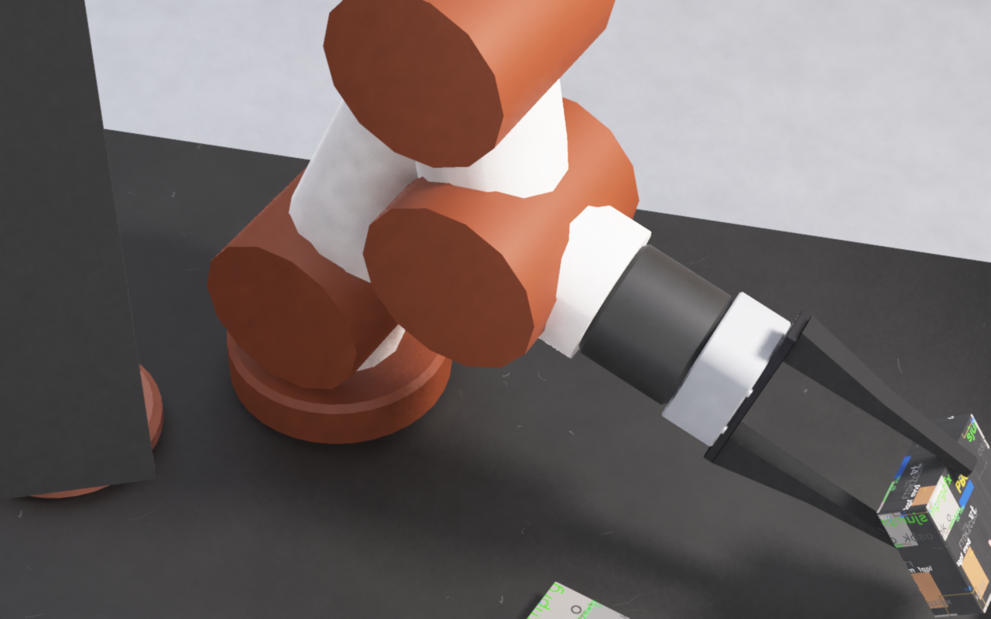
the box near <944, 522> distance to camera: 1.107 meters
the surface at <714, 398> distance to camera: 1.132 meters
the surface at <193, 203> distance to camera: 1.465 meters
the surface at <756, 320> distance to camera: 1.136 meters
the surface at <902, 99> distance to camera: 2.555 meters
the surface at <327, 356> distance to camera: 1.257 meters
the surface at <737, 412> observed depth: 1.157 meters
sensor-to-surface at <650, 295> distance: 1.129 meters
